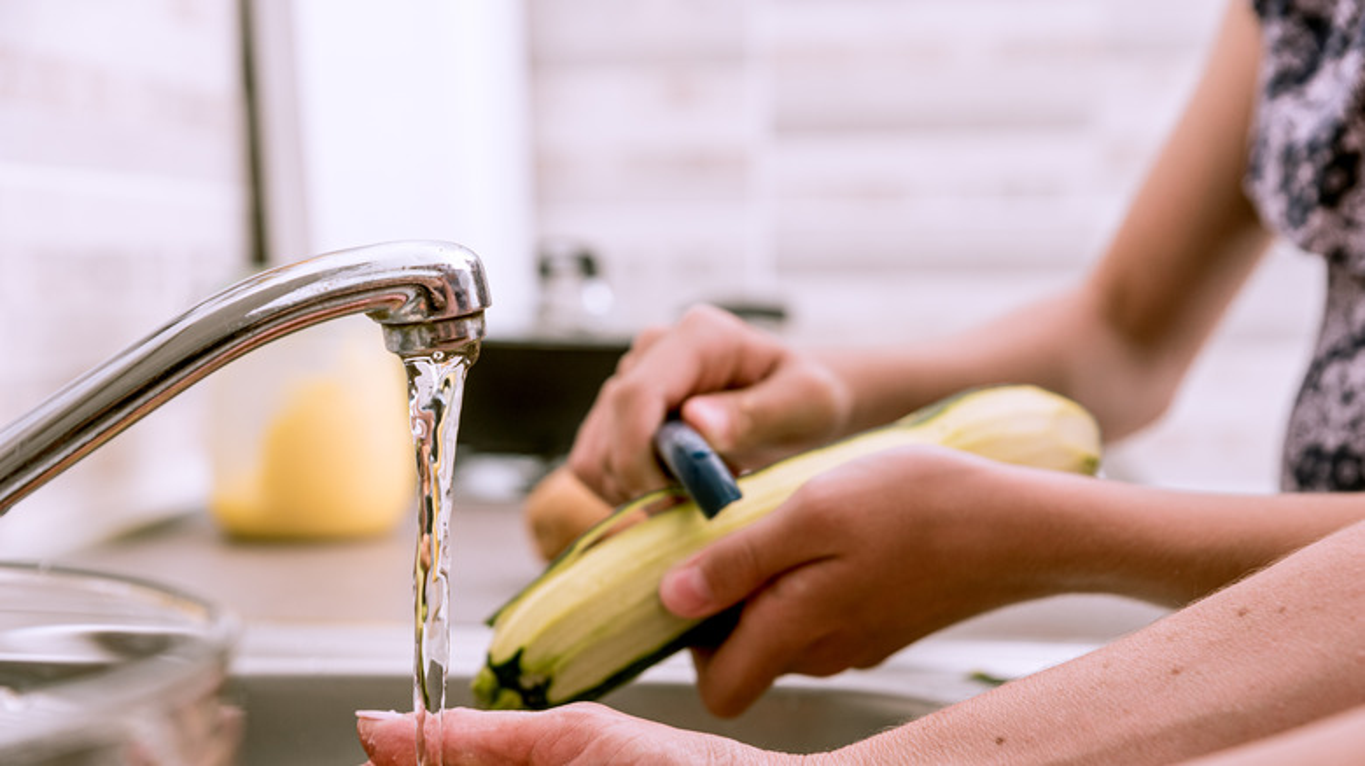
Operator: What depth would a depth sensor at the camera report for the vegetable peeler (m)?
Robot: about 0.746 m
